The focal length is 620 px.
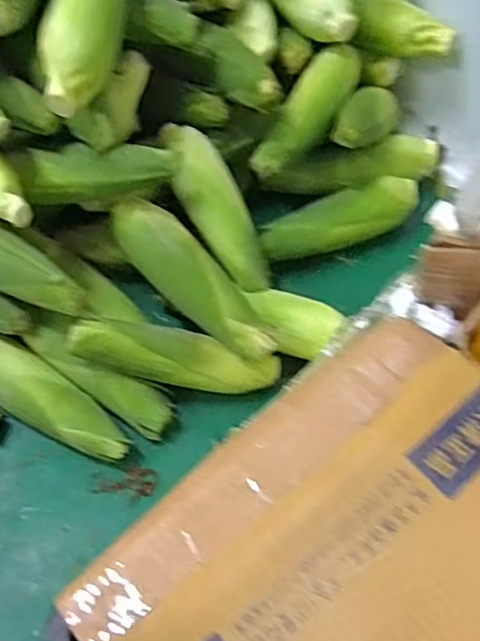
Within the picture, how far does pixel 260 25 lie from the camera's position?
30.76 inches

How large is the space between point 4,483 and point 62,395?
0.116m

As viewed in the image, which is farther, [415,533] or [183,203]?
[183,203]

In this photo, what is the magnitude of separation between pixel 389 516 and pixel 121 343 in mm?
354

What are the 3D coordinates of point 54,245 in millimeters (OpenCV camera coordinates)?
(-202, -79, 676)

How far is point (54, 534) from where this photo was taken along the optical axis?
24.96 inches

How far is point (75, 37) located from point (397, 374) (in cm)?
42.0

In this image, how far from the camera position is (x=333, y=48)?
800mm

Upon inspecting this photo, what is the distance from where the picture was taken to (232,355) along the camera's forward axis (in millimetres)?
646

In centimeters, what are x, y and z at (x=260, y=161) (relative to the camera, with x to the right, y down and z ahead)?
(2.3, -18.1, 73.4)

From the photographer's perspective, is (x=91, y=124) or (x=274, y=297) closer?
(x=91, y=124)

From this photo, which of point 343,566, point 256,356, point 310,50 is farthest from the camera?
point 310,50

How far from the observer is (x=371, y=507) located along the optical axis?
14.07 inches

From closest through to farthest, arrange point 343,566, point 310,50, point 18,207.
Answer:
point 343,566 → point 18,207 → point 310,50

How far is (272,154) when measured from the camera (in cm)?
73.5

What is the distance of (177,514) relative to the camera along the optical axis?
14.31 inches

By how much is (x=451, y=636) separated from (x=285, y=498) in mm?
113

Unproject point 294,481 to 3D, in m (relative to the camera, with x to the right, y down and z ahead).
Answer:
(0.033, 0.098, 0.366)

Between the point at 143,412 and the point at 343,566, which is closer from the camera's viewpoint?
the point at 343,566

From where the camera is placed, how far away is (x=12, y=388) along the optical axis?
0.651 m

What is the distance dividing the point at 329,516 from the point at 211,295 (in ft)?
1.117

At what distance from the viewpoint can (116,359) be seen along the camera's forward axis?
62.5cm

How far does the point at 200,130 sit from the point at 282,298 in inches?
8.79
